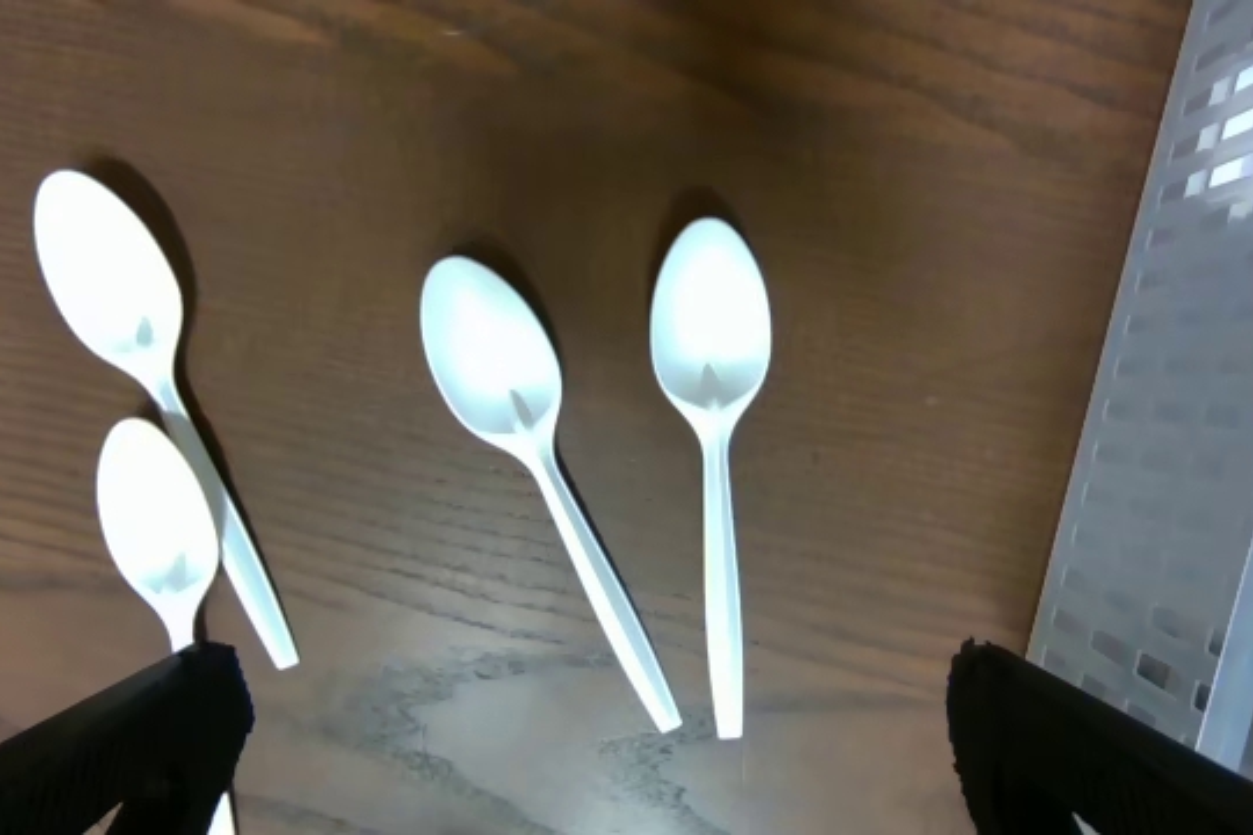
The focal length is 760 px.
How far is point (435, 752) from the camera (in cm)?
25.1
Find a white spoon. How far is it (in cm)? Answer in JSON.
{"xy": [156, 523], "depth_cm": 23.7}
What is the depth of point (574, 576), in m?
0.25
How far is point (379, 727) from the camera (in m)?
0.25
